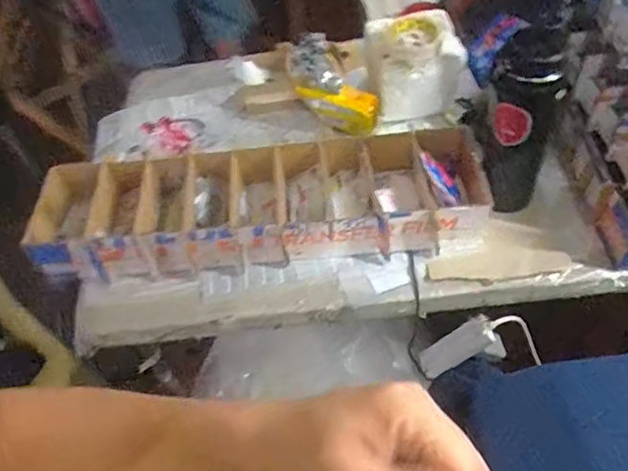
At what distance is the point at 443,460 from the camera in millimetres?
246

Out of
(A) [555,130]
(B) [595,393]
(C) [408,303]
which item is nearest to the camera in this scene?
(B) [595,393]

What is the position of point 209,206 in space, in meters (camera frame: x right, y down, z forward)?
(-0.153, -0.043, 0.811)

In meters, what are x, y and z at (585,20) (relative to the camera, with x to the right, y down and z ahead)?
(0.378, -0.300, 0.775)

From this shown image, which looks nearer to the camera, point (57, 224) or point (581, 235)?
point (581, 235)

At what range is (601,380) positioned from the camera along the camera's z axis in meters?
0.498

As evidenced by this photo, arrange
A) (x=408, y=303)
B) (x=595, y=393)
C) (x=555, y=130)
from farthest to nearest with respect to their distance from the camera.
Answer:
(x=555, y=130) > (x=408, y=303) > (x=595, y=393)

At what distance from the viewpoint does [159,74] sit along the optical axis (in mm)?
1114

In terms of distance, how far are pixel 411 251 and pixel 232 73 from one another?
53.9 cm

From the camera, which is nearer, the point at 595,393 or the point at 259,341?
the point at 595,393

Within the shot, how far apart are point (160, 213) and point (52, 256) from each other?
175mm

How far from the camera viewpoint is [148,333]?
2.426 feet

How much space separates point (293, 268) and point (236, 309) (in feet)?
0.346

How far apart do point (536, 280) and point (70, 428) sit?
0.592 m

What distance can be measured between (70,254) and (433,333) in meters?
0.526

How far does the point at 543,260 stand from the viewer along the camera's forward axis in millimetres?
755

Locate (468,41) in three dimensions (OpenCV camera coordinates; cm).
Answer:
(25.1, -31.4, 90.0)

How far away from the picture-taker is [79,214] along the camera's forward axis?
0.865m

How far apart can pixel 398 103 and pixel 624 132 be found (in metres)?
0.346

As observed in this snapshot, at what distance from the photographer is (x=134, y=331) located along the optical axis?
0.737m

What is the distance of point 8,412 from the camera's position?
1.098 ft

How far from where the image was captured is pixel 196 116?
105.3 cm

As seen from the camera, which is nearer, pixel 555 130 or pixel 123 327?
pixel 123 327
